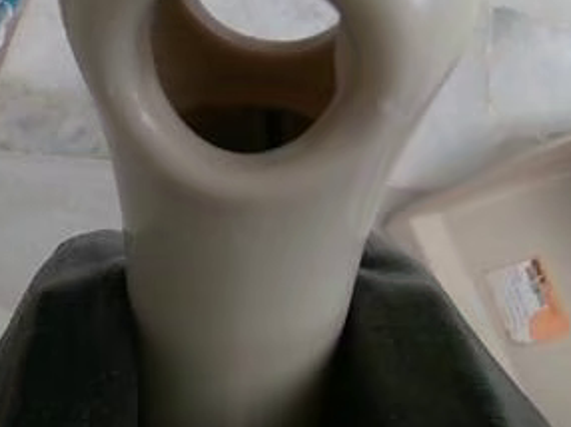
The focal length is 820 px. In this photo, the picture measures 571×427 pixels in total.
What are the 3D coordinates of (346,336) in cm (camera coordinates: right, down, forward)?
(0.5, 1.1, 7.4)

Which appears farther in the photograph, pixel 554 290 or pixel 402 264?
pixel 554 290

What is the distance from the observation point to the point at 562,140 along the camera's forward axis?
26.25 inches

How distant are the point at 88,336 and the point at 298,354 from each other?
1.8cm

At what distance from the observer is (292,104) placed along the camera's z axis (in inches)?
2.63

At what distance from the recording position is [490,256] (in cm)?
66.7

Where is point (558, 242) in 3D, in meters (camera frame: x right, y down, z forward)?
(0.210, 0.023, 0.673)

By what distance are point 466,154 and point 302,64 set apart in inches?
25.09

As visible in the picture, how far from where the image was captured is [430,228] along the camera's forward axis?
2.183ft

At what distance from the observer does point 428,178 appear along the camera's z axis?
677 mm

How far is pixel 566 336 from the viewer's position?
0.658m

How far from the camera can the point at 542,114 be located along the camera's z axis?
707 millimetres

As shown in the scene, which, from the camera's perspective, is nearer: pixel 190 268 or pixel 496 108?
pixel 190 268

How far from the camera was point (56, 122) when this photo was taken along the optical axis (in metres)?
0.675

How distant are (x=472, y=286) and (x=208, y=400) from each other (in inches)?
23.91

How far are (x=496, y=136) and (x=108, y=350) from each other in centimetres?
66.2

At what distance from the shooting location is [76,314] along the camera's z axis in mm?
67

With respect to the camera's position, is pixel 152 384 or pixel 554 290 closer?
pixel 152 384

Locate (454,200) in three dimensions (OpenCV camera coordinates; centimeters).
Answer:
(13.1, -1.0, 67.1)
